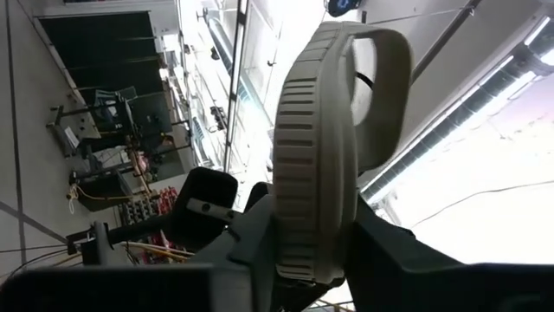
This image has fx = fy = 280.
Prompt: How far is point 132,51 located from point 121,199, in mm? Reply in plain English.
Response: The distance from point 132,51 to point 121,199 is 2571 mm.

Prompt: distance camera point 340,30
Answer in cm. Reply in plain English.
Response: Point 340,30 sits 11.0 cm from the camera.

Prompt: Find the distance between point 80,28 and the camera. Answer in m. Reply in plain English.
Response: The distance between the lens and point 80,28 is 4.405 m.

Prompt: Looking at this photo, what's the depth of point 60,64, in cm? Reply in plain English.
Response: Point 60,64 lies at roughly 449.5 cm from the camera.

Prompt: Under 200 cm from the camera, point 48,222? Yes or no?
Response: No.

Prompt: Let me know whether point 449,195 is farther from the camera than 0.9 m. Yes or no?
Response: Yes.

